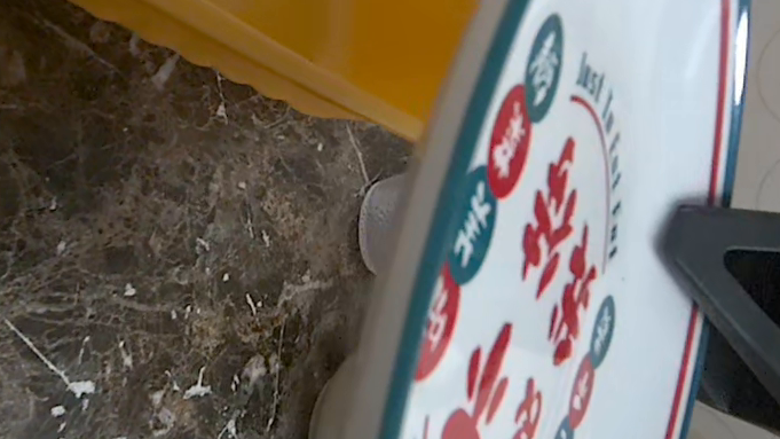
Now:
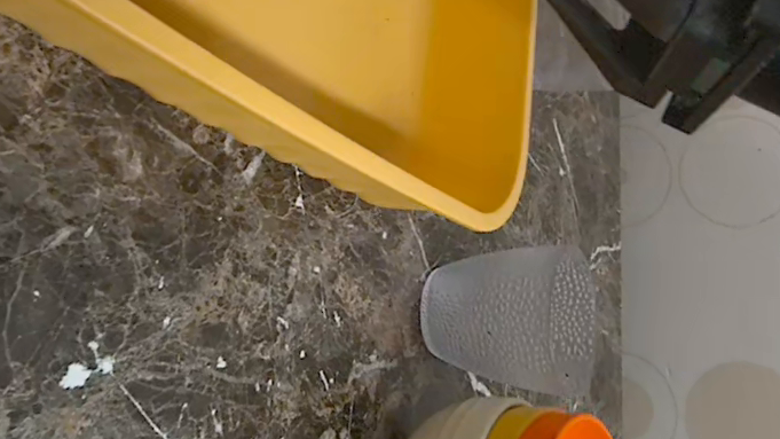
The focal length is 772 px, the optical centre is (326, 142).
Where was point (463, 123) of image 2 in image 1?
[405, 24]
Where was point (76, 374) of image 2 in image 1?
out of view
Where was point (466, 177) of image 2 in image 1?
[408, 83]
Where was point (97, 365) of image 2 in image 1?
out of view
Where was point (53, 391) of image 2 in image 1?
out of view
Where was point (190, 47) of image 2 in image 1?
out of view
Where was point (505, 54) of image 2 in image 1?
out of view
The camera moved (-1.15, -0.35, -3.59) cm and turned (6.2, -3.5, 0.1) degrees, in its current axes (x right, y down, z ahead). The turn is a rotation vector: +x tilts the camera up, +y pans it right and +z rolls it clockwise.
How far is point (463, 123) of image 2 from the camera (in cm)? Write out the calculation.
Same point in image 1: (405, 24)
Lens distortion: small, but non-square pixels can throw off triangulation
Depth: about 40.3 cm
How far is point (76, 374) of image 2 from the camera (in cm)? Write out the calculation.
Same point in image 1: out of view, so can't triangulate
Depth: about 25.4 cm
